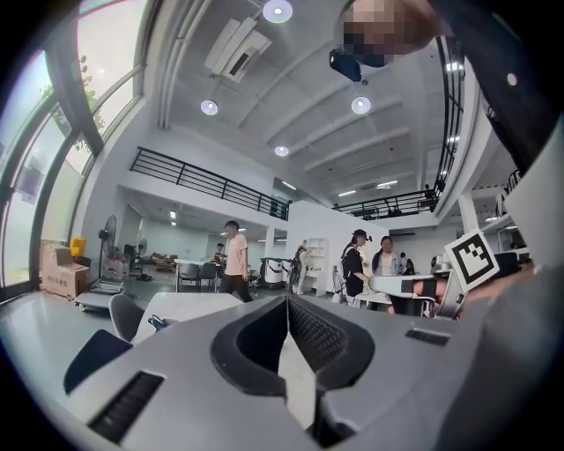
Which one is less deep in the scene, the surface at (262,158) or the surface at (300,180)? surface at (262,158)
Which one is less deep in the scene, the surface at (311,155) or the surface at (265,130)? surface at (265,130)
Which one is less deep in the scene, the surface at (305,261) or the surface at (168,253)? surface at (305,261)
How far back from the lens is the surface at (179,182), in m? Number only. 3.24
The surface at (265,130) is how far from the surface at (168,253), in m? Number only. 7.18
